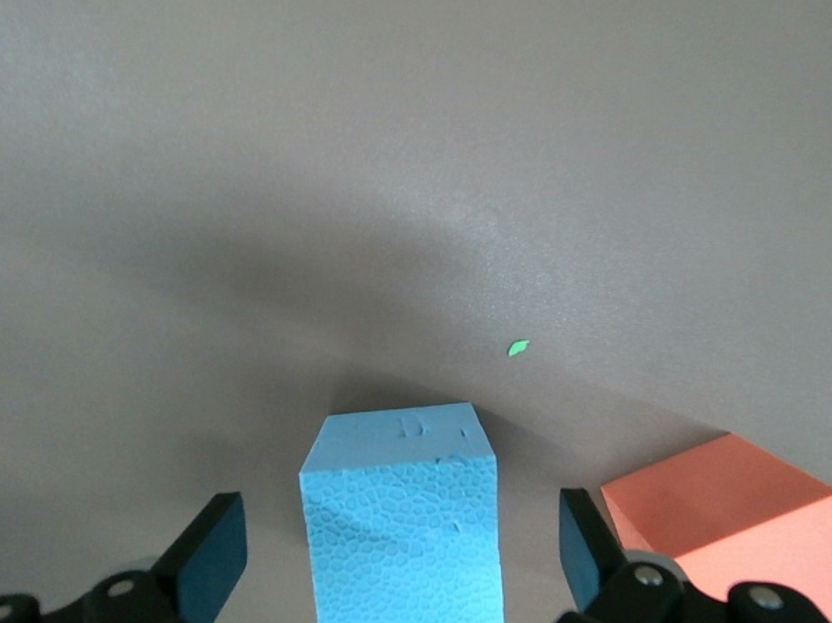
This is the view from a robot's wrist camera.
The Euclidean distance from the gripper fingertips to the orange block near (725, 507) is 109 millimeters.
